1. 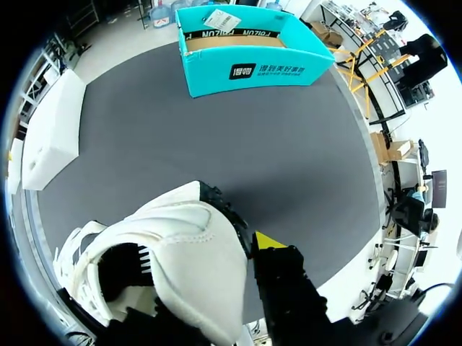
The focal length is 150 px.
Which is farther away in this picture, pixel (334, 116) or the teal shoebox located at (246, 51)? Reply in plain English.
Pixel (334, 116).
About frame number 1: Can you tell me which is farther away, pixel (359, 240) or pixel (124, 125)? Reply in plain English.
That would be pixel (359, 240).
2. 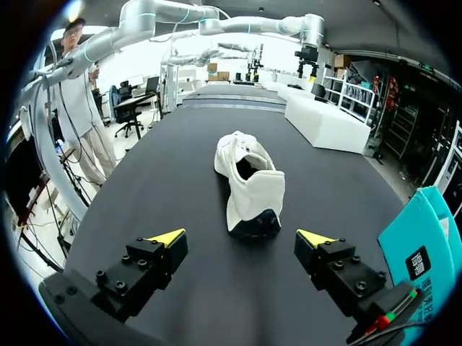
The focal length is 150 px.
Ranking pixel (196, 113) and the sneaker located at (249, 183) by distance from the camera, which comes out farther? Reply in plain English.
Pixel (196, 113), I'd say.
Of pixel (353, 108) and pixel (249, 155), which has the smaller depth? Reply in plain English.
Looks like pixel (249, 155).
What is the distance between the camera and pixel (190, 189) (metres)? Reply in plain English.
It's roughly 0.308 metres from the lens.
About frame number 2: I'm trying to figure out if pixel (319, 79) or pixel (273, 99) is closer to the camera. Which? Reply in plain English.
Pixel (273, 99) is nearer.
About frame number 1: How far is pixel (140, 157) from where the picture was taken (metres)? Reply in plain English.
That's 0.301 metres.
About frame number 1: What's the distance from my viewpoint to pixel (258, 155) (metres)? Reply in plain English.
Somewhere near 0.360 metres.
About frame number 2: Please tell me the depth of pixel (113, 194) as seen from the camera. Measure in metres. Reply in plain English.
Looks like 0.263 metres.
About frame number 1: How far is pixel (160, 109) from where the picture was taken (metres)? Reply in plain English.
I'd estimate 0.318 metres.
